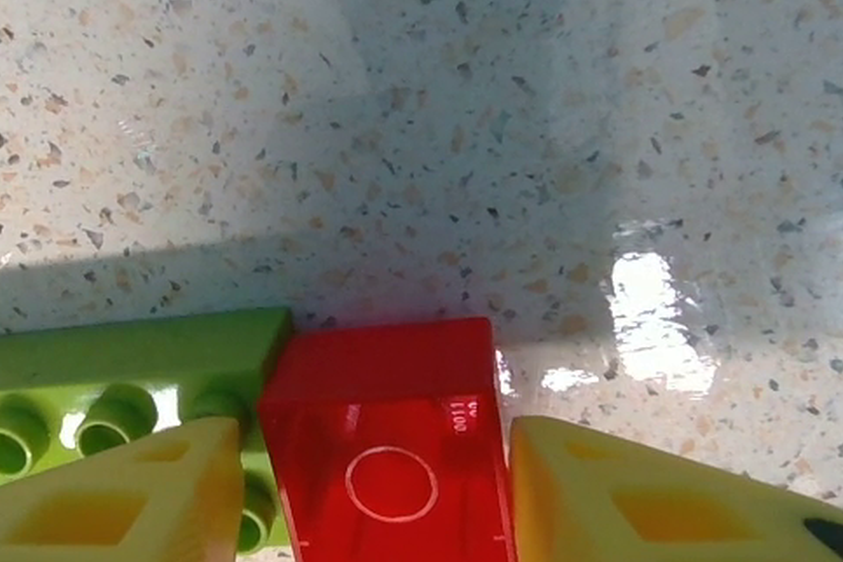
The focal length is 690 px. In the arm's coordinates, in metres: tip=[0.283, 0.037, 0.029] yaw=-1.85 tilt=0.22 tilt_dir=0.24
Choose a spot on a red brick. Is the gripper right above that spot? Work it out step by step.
Red brick: at (388, 442)
Spot straight below the gripper: (374, 449)
Offset right in the image ~ 0.002 m
Offset up in the image ~ 0.001 m
Image right, in the arm's axes = (cos(yaw), sin(yaw)) = (cos(-1.85), sin(-1.85)) = (-0.276, -0.961)
Image up, in the arm's axes = (-sin(yaw), cos(yaw)) = (0.961, -0.276)
Move = offset right * image right + offset up * image up = 0.002 * (-0.276, -0.961) + 0.001 * (0.961, -0.276) = (0.000, -0.002) m
New position = tip + move = (0.283, 0.037) + (0.000, -0.002) = (0.283, 0.035) m
Length of the move = sqrt(0.000**2 + (-0.002)**2) = 0.002 m
Lined up (within 0.02 m)? 0.002 < 0.02, so yes
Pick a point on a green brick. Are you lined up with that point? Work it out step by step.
Green brick: at (65, 398)
Spot straight below the gripper: (374, 449)
Offset right in the image ~ -0.046 m
Offset up in the image ~ 0.002 m
Image right, in the arm's axes = (cos(yaw), sin(yaw)) = (cos(-1.85), sin(-1.85)) = (-0.276, -0.961)
Image up, in the arm's axes = (-sin(yaw), cos(yaw)) = (0.961, -0.276)
Move = offset right * image right + offset up * image up = -0.046 * (-0.276, -0.961) + 0.002 * (0.961, -0.276) = (0.015, 0.044) m
New position = tip + move = (0.283, 0.037) + (0.015, 0.044) = (0.298, 0.081) m
Length of the move = sqrt(0.015**2 + 0.044**2) = 0.046 m
Lined up (within 0.02 m)? 0.046 >= 0.02, so no
